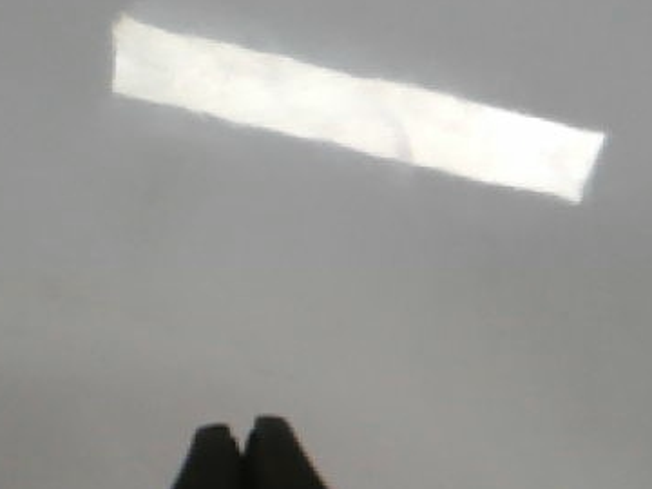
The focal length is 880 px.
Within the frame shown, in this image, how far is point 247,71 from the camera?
0.727 feet

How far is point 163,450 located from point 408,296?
2.67 inches

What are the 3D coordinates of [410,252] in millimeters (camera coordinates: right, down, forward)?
(20, 2, 217)

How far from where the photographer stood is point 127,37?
0.218 meters

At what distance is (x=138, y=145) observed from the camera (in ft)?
0.688

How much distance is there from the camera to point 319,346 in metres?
0.206

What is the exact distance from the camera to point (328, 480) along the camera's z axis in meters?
0.198

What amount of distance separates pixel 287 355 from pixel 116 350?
0.039 metres

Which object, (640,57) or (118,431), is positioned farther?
(640,57)

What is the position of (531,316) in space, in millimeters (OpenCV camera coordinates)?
(49, 17, 219)

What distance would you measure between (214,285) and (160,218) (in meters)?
0.020

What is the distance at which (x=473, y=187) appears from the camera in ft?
0.739

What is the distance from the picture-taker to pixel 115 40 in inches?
8.54

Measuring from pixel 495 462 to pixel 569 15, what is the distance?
0.120 meters

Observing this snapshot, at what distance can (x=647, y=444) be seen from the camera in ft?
0.708

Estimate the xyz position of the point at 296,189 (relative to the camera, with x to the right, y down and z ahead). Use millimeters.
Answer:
(-7, -13, 215)

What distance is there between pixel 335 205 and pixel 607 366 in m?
0.075

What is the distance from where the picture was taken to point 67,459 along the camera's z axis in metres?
0.186

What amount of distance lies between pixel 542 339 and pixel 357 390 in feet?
0.155
